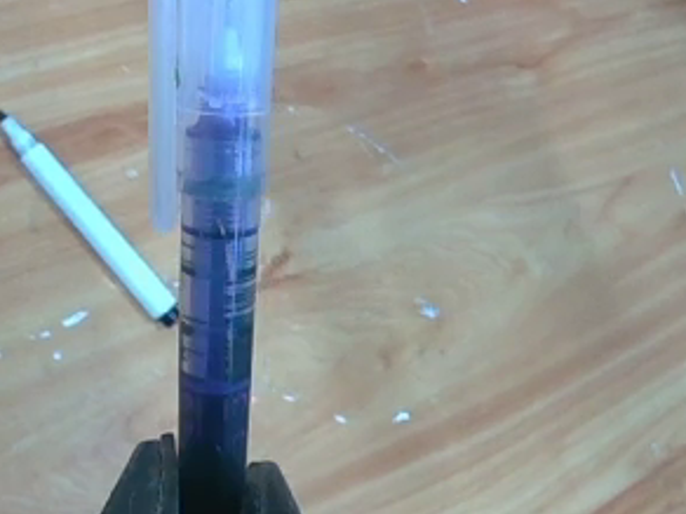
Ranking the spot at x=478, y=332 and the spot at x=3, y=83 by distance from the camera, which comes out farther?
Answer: My answer is the spot at x=478, y=332.
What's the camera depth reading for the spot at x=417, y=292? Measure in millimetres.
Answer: 354 millimeters, roughly.
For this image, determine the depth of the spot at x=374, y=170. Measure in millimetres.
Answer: Estimated at 358 millimeters.
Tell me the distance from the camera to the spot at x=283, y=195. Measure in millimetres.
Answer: Estimated at 334 millimeters.
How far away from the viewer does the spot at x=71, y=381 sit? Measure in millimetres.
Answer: Maybe 276 millimeters.
